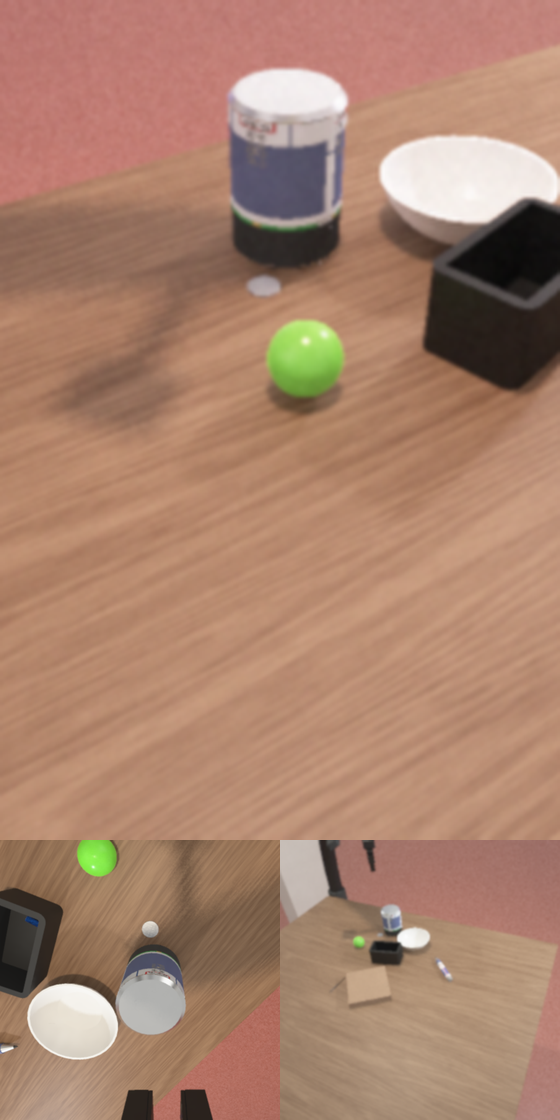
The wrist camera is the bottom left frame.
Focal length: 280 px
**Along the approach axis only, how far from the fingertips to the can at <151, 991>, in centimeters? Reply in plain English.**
Measured along the approach axis, the fingertips are short of the can at <151, 991> by 15.7 cm.

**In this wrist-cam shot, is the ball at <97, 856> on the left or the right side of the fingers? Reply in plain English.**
To center on the ball at <97, 856>, the arm must translate left.

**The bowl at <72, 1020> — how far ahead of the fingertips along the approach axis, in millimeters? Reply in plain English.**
Along where the gripper points, the separation between its tips and the bowl at <72, 1020> is 263 mm.

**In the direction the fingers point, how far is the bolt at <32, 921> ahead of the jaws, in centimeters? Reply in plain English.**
Along the tool axis, the bolt at <32, 921> sits beyond the tool tip by 25.4 cm.

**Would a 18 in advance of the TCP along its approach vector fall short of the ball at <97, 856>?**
no

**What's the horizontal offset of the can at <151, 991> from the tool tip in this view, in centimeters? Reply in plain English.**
Relative to the jaws, the side-to-side position of the can at <151, 991> is 1.4 cm left.

